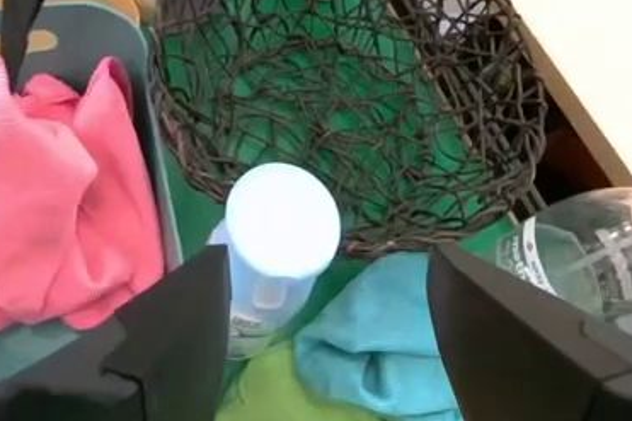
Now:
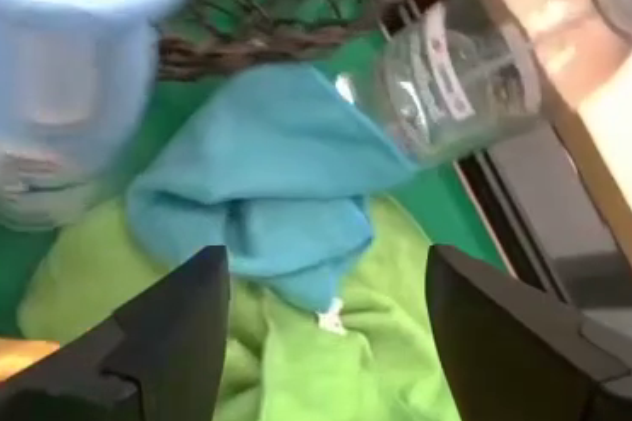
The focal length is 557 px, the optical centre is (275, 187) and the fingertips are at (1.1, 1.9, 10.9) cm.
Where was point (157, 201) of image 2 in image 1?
[316, 347]
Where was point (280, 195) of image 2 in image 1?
[408, 351]
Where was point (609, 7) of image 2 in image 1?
out of view
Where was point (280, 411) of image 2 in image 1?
out of view
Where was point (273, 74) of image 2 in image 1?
[403, 259]
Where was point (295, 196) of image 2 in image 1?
[420, 354]
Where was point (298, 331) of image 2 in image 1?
out of view
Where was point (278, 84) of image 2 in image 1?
[407, 267]
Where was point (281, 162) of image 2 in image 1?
[410, 327]
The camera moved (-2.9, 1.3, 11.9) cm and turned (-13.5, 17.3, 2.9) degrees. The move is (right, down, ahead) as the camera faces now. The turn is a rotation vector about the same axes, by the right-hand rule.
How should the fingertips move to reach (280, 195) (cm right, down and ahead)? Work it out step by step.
In image 1: (408, 351)
Lens distortion: small
With the camera's turn undone = (408, 351) rotated by (13.5, -17.3, -2.9) degrees = (239, 210)
Parallax in x = 239 - 280 = -41 px
Pixels from centre = 239 - 275 = -36 px
Depth = (focal length * move right - pixels from centre * move ahead) / parallax = (557 * (-2.9) - (-36) * 11.9) / (-41) = (-1615.3 - (-428.4)) / (-41) = -1186.9 / (-41) = 28.9 cm
Right of the camera = (x - centre x) * depth / focal length = (280 - 275) * 28.9 / 557 = 0.3 cm
Down from the camera = (y - centre y) * depth / focal length = (195 - 187) * 28.9 / 557 = 0.4 cm
From the fingertips = (right, down, depth) - fingertips = (0.3, 0.4, 28.9) - (1.1, 1.9, 10.9) = (-0.8, -1.5, 18.0) cm
Between the fingers? no
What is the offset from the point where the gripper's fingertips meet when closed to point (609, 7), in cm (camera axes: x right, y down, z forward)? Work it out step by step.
In image 1: out of view, so can't triangulate
Depth by eye ≈ 22.8 cm
Right of the camera = (x - centre x) * depth / focal length = (609 - 275) * 22.8 / 557 = 13.7 cm
Down from the camera = (y - centre y) * depth / focal length = (7 - 187) * 22.8 / 557 = -7.4 cm
From the fingertips = (right, down, depth) - fingertips = (13.7, -7.4, 22.8) - (1.1, 1.9, 10.9) = (12.6, -9.3, 11.9) cm
Between the fingers? no
